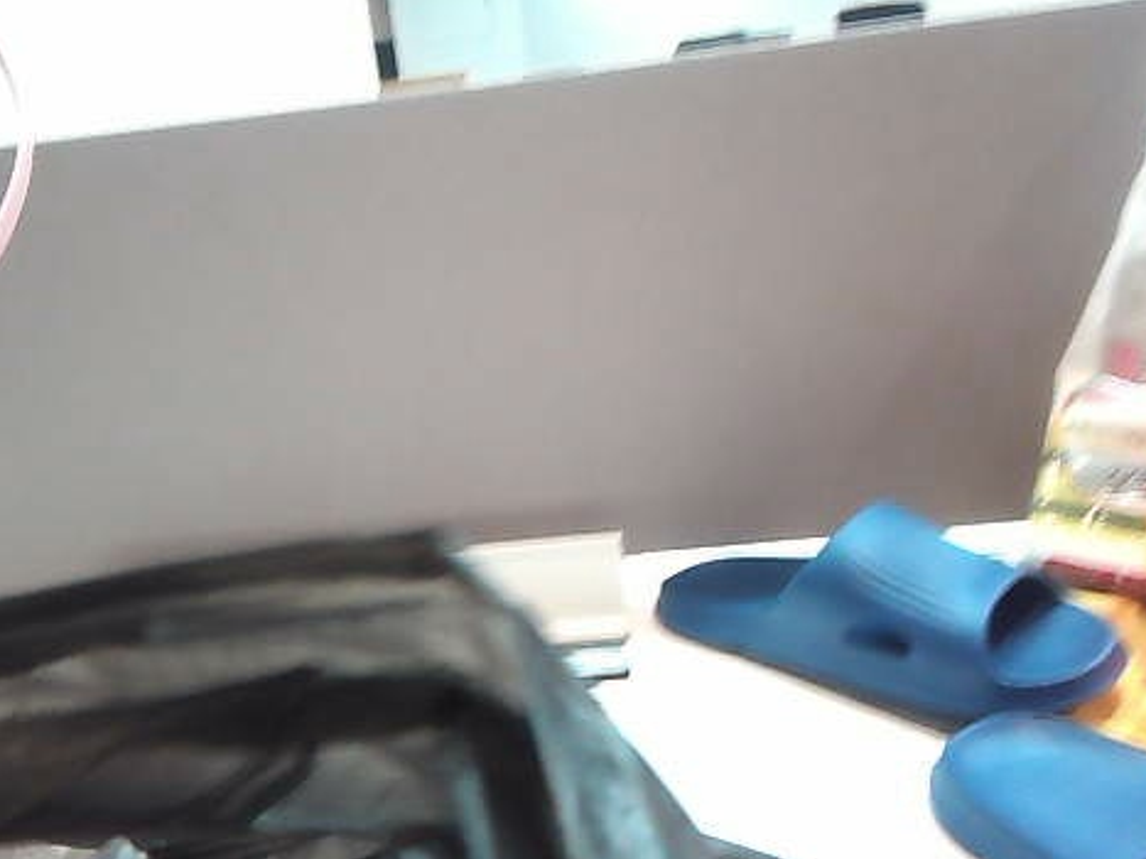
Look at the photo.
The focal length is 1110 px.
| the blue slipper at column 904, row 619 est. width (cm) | 10.2 |
